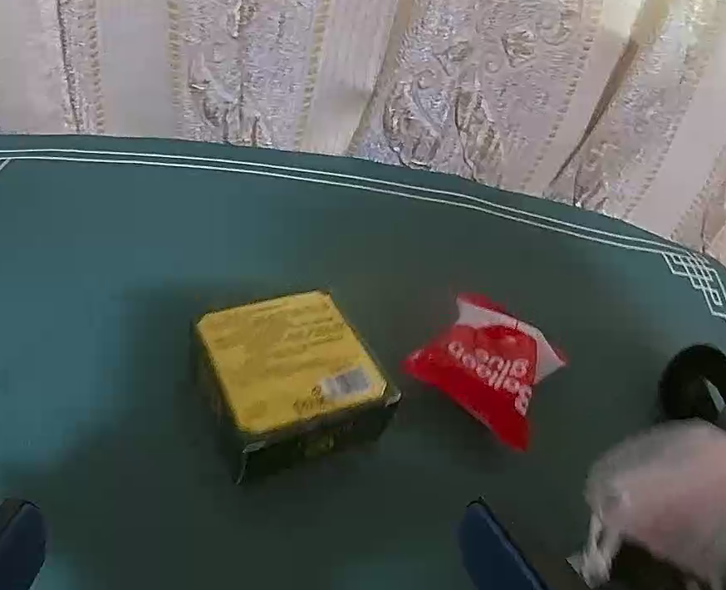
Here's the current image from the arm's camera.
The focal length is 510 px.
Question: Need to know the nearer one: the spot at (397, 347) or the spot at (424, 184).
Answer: The spot at (397, 347).

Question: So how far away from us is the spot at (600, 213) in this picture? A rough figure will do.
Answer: Approximately 18 inches.

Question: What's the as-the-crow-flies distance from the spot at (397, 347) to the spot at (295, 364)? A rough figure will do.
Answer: Approximately 3 inches.

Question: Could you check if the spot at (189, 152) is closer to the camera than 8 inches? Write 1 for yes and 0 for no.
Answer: 0

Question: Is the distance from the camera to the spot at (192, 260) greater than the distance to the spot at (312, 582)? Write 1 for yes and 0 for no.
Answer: 1

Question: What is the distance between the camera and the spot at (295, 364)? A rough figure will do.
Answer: Approximately 7 inches.

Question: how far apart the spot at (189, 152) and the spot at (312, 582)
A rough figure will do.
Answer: Approximately 13 inches.

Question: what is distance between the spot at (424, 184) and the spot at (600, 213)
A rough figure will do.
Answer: Approximately 7 inches.

